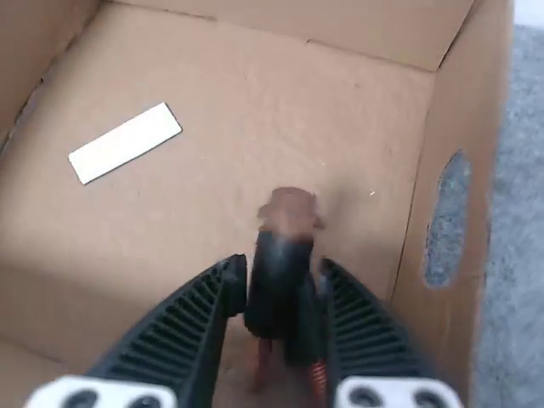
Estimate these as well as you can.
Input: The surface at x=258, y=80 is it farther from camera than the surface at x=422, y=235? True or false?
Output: true
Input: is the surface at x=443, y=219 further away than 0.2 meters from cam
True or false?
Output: false
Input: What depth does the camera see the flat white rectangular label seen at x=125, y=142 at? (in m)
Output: about 0.181 meters
